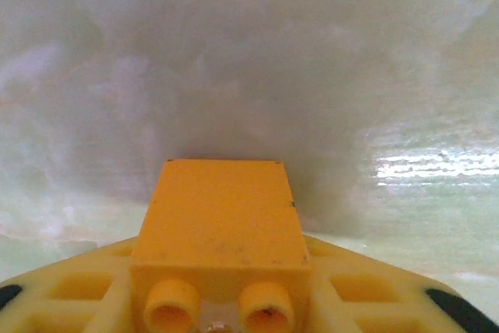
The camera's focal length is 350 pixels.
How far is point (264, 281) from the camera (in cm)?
6.3
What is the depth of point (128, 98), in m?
0.096
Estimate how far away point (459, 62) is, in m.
0.077
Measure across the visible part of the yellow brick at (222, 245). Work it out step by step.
Physical size ≈ 3.2 cm
Edges: (137, 242), (306, 248)
Apparent size = √((306 − 137)² + (248 − 242)²) = 169 px
